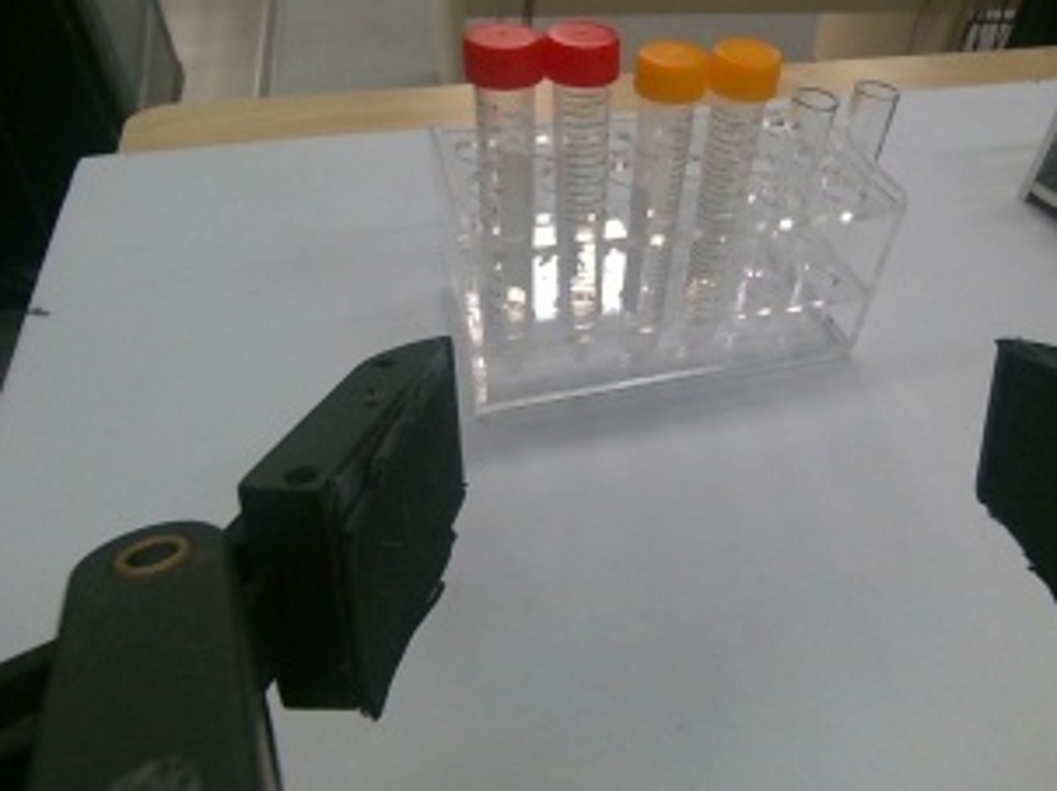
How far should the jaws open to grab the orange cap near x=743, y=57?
around 0.7 inches
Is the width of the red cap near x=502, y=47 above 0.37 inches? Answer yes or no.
yes
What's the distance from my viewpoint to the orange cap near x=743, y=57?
around 8.5 inches
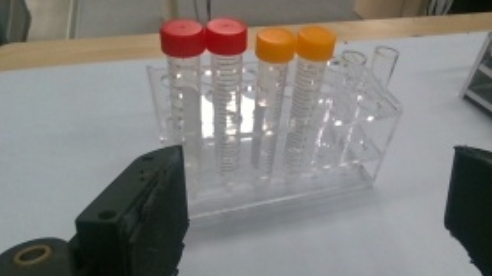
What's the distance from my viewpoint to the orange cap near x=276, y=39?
around 7.8 inches
